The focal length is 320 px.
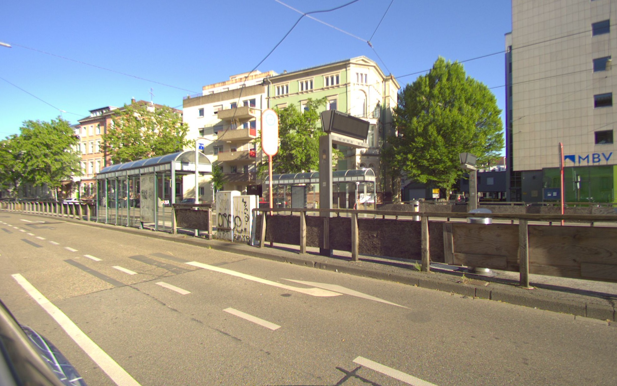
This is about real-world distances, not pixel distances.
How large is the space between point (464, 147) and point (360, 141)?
3006 centimetres

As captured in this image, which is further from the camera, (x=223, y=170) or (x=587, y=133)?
(x=223, y=170)

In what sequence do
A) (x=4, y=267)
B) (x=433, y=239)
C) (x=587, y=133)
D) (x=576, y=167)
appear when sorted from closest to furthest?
(x=433, y=239)
(x=4, y=267)
(x=576, y=167)
(x=587, y=133)

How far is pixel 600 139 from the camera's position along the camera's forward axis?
34.7 m

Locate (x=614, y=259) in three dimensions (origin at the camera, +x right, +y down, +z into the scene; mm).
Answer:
(3877, 819, 4002)

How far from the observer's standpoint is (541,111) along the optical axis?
3225cm

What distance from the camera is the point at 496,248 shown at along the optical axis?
4.85 m

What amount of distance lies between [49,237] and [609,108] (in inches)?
1649

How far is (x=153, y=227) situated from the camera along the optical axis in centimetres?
1450

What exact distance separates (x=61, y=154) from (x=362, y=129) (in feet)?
207

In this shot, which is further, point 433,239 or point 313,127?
point 313,127

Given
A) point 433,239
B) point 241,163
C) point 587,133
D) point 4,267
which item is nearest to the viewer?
point 433,239

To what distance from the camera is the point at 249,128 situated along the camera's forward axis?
139 feet

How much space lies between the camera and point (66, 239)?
37.9 ft

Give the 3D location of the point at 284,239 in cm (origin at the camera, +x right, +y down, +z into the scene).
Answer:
(-48, 113, 785)

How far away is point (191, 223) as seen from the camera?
10586mm

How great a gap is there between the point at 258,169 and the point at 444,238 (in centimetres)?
2980

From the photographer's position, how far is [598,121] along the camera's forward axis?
2942cm

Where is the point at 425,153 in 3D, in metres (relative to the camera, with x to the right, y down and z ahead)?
(10.85, -3.32, 28.55)

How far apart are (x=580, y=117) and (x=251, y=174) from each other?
34720 mm

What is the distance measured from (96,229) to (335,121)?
13.3m

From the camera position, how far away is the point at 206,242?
9535 millimetres
